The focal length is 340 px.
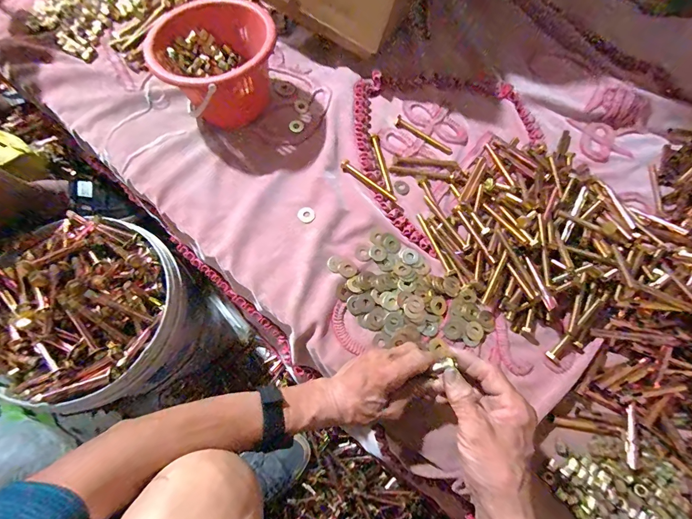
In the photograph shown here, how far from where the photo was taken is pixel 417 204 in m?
0.53

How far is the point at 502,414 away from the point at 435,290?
0.19 meters

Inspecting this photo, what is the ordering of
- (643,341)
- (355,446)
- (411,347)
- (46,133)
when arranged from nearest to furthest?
1. (411,347)
2. (643,341)
3. (355,446)
4. (46,133)

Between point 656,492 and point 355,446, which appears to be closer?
point 656,492

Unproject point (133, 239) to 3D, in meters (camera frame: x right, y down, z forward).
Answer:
(-0.360, -0.034, 0.581)

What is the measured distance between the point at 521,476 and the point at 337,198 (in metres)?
0.39

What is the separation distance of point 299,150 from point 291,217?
123 millimetres

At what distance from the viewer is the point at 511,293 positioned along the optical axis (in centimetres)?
46.7

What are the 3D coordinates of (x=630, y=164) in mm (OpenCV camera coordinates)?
(482, -160, 581)

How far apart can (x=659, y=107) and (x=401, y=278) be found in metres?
0.59

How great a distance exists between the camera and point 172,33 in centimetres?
50.2

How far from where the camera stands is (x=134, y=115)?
54.8 cm

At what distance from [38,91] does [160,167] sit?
284 millimetres

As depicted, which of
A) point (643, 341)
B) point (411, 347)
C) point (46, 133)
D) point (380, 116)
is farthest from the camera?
point (46, 133)

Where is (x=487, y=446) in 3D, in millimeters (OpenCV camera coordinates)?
(121, 161, 295)

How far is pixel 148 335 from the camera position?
0.54m

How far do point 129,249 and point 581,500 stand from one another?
72.1 centimetres

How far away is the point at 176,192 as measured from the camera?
0.52 metres

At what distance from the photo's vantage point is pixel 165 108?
0.55 metres

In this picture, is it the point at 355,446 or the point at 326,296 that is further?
the point at 355,446

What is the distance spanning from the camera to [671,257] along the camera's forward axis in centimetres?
49.0

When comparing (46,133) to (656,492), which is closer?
(656,492)

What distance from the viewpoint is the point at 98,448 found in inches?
11.33
